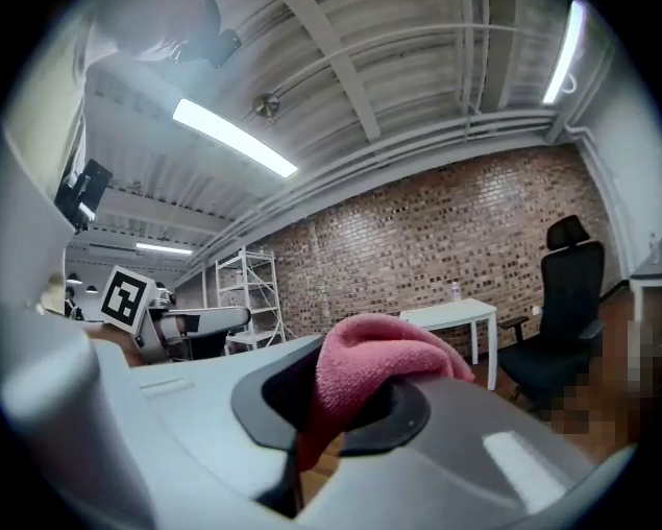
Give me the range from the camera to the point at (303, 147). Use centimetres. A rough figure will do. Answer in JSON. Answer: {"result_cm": 166}
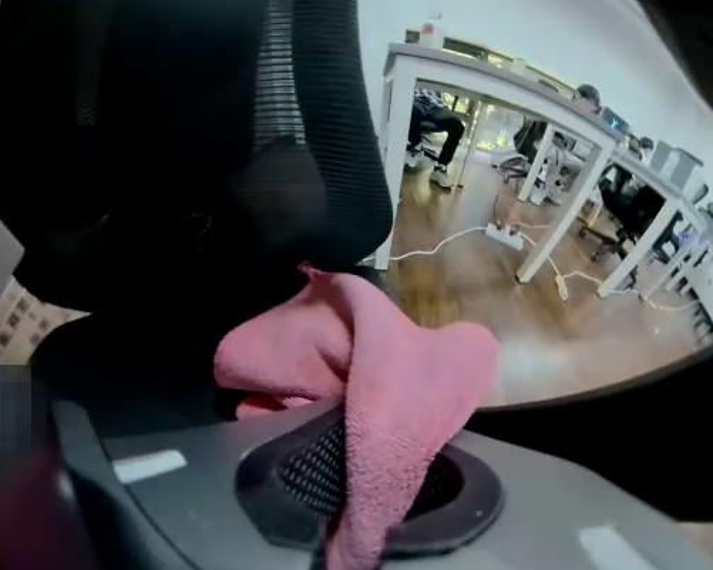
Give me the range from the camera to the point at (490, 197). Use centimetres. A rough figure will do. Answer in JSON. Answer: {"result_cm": 146}
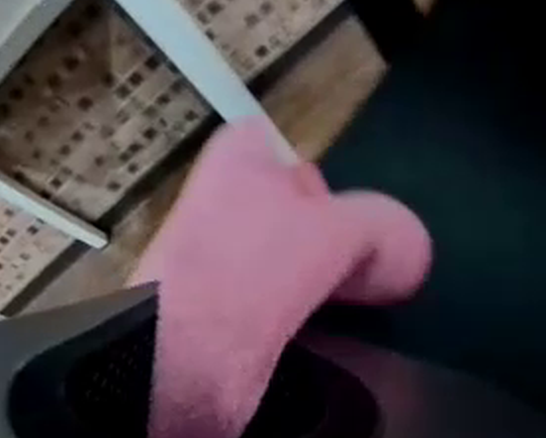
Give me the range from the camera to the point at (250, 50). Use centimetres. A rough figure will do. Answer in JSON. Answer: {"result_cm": 89}
